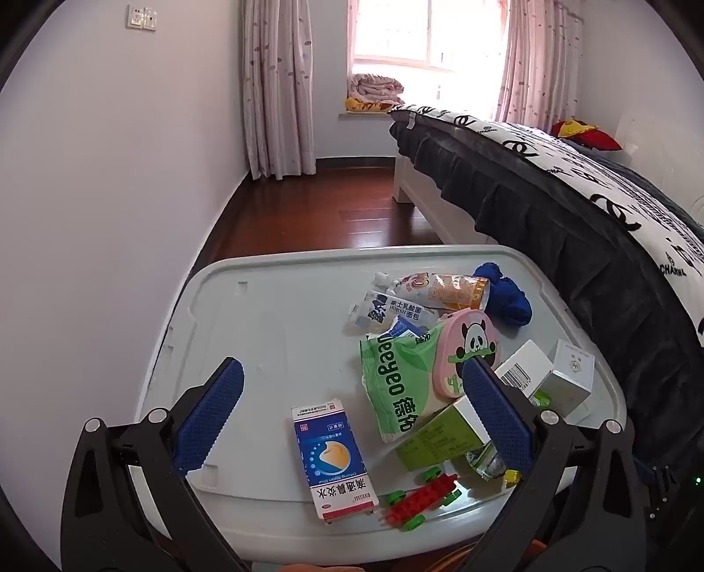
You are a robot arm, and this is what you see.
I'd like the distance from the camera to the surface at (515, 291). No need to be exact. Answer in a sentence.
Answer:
The distance between the lens and the surface at (515, 291) is 335 mm.
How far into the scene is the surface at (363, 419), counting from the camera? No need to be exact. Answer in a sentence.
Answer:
From the viewpoint of this photo, the surface at (363, 419) is 259 mm away.
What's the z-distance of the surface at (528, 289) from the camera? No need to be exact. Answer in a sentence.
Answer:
From the viewpoint of this photo, the surface at (528, 289) is 415 mm away.
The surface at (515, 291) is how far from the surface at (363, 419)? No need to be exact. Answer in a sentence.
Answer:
In the real scene, the surface at (363, 419) and the surface at (515, 291) are separated by 266 mm, point to point.
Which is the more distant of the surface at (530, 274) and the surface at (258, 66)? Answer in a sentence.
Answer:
Depth comparison of the surface at (530, 274) and the surface at (258, 66): the farther is the surface at (258, 66).
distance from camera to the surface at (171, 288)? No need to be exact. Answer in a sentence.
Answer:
The depth at the surface at (171, 288) is 726 mm.
